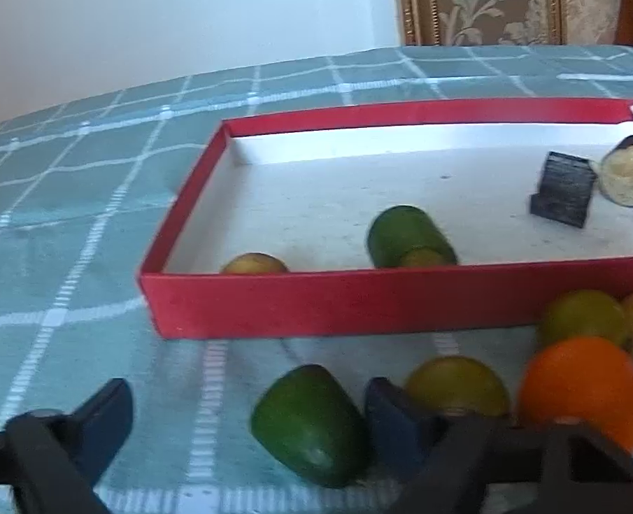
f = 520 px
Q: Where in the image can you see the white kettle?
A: no white kettle in view
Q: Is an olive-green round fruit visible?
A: yes
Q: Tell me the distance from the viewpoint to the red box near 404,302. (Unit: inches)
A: 7.6 inches
